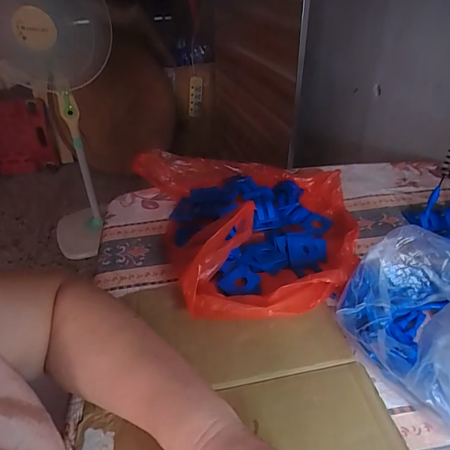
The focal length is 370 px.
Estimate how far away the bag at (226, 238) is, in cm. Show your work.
Edges: (134, 159), (357, 264)
True size ≈ 32.9 cm
Size in pixels = √((357 - 134)² + (264 - 159)²) = 246 px
Depth = focal length · true size / size in pixels = 370 · 32.9 / 246 = 49.5 cm
